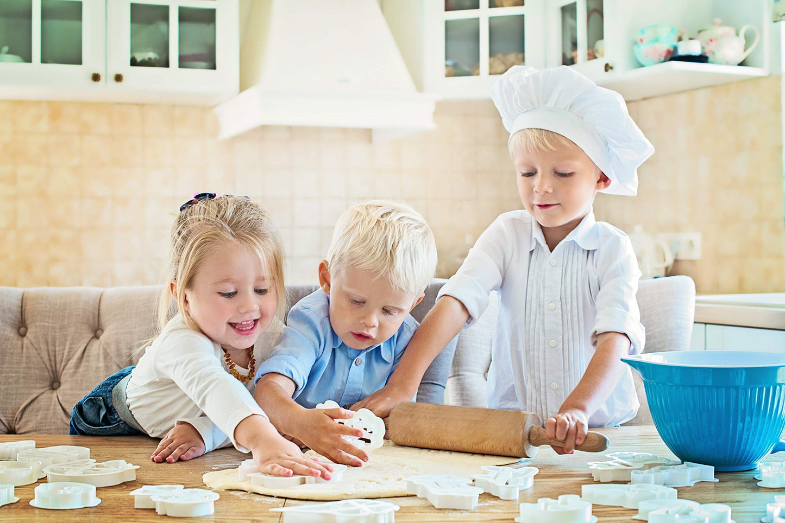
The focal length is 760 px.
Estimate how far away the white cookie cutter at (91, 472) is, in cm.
77.8
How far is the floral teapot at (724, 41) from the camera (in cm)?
252.3
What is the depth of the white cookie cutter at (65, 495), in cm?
68.8
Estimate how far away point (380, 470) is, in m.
0.810
